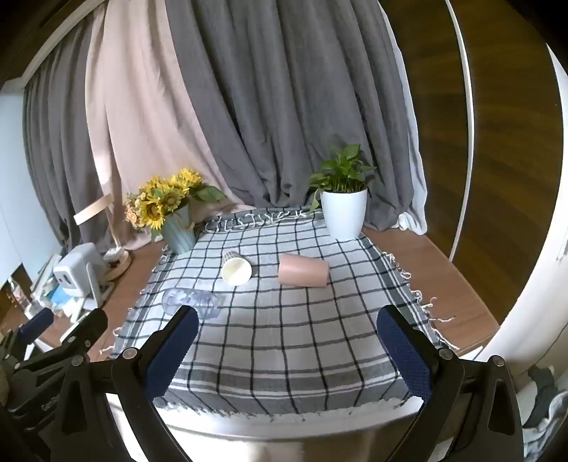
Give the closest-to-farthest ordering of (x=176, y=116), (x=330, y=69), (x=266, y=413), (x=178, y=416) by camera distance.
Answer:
1. (x=266, y=413)
2. (x=178, y=416)
3. (x=330, y=69)
4. (x=176, y=116)

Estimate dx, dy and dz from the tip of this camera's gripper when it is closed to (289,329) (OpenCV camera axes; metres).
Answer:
(0.003, 0.130, 0.275)

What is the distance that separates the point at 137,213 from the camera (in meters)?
0.535

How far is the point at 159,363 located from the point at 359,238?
63.4cm

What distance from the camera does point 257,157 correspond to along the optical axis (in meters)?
0.685

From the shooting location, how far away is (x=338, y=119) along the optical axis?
56.8 centimetres

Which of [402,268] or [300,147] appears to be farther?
[300,147]

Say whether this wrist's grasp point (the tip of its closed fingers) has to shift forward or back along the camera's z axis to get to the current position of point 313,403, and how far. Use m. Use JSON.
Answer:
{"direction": "forward", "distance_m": 0.175}

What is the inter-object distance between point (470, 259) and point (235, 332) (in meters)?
0.574

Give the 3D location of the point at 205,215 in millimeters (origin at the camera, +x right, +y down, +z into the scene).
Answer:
(-314, -112, 801)

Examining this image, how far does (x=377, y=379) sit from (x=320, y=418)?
0.166 m

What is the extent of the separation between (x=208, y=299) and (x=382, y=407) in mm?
428

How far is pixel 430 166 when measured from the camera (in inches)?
20.25

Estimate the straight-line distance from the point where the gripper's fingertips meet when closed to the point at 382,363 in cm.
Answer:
28.9

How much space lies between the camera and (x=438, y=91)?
35.8cm

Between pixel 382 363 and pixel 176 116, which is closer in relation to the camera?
pixel 382 363

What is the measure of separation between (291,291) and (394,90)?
24.05 inches

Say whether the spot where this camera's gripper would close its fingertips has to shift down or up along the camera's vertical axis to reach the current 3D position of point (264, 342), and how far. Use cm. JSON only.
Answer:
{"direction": "down", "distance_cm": 14.9}

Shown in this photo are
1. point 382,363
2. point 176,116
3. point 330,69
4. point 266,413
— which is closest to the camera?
point 382,363

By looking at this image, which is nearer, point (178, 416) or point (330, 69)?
point (178, 416)

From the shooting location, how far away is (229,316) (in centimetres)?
45.2

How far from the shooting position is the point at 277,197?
78.2 cm

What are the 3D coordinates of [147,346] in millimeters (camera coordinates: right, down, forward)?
(-56, 41, 68)

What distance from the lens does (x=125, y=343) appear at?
38.4 centimetres

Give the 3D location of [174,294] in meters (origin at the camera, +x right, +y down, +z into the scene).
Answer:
(-0.246, 0.110, 0.427)

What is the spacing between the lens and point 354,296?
45.0 centimetres

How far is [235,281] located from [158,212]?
0.305 m
